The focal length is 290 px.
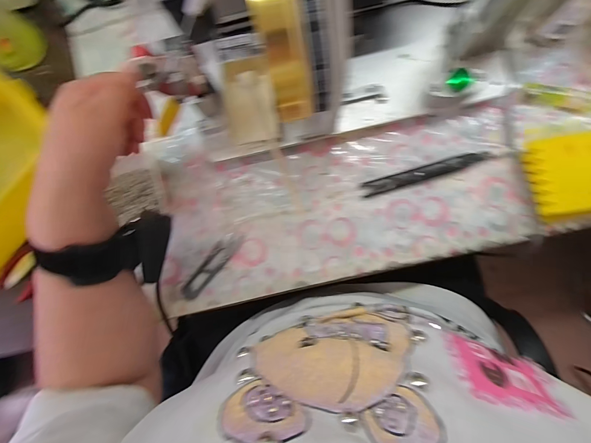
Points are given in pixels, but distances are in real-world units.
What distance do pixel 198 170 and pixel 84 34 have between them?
0.249 meters

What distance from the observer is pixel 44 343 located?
255mm

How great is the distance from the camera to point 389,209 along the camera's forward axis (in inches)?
13.44

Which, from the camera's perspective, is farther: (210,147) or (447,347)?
(210,147)

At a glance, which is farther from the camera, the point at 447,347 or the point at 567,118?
the point at 567,118

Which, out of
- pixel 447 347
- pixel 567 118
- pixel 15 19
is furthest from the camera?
pixel 15 19

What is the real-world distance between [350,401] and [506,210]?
270 mm

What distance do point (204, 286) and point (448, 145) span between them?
330 mm

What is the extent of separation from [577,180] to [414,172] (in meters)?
0.161

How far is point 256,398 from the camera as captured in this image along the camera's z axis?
197 mm

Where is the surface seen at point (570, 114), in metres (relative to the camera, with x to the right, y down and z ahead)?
(0.305, -0.119, 0.325)

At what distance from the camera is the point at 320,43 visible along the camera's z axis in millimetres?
168

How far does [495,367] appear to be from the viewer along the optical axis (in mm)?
211

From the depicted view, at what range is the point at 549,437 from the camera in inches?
6.60

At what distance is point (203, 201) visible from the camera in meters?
0.362

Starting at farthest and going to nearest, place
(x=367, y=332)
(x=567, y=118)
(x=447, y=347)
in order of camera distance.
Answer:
(x=567, y=118), (x=367, y=332), (x=447, y=347)

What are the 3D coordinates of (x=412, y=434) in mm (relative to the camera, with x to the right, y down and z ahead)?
(72, 131, 180)

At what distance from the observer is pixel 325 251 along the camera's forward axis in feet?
1.124

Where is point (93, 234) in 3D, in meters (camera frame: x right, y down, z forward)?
(-0.171, 0.011, 0.249)

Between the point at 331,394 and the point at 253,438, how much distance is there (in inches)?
2.50

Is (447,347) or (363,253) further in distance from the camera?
(363,253)

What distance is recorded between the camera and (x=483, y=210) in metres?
0.334

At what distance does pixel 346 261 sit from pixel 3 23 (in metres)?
0.506
